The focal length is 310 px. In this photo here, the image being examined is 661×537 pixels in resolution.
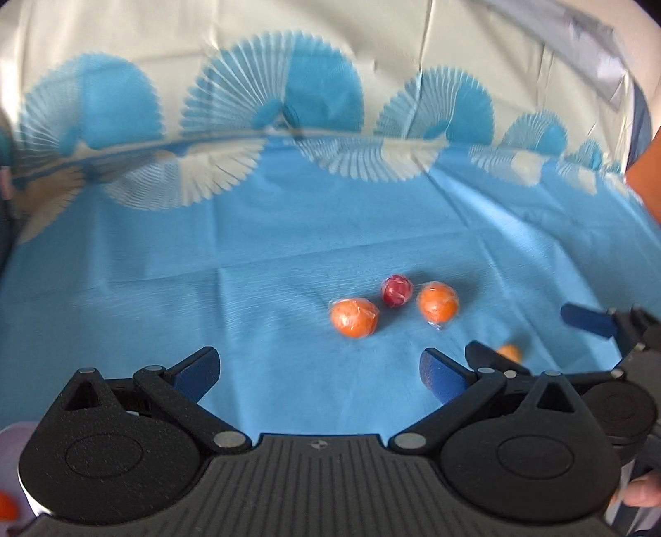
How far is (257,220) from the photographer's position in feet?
1.121

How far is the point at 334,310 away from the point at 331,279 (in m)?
0.049

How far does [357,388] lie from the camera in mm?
238

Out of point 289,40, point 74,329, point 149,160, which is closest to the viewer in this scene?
point 74,329

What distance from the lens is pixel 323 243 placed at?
331 mm

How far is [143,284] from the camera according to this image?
273 mm

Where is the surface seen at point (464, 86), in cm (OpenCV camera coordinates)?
(25.2, -33.5, 42.7)

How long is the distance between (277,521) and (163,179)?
0.428 m

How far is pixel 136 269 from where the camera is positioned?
282 mm

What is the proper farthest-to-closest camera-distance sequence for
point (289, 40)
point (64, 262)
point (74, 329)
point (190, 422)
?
point (289, 40) > point (64, 262) > point (74, 329) > point (190, 422)

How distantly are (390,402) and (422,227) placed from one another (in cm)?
22.0

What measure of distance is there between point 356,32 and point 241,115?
208 millimetres

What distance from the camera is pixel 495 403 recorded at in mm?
78

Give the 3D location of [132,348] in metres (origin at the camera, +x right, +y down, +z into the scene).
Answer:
(-0.170, 0.065, 0.233)

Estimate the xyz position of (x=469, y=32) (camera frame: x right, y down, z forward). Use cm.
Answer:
(25.3, -41.6, 35.4)

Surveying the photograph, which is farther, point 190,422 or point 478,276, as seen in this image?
point 478,276

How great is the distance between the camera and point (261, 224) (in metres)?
0.339

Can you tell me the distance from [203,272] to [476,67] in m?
0.552

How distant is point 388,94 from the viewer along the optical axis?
41.4 cm

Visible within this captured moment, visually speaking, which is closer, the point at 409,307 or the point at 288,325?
the point at 288,325

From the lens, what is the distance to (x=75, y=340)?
22.3 cm

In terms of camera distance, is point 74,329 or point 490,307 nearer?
point 74,329

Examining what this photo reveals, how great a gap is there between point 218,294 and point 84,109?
342 mm
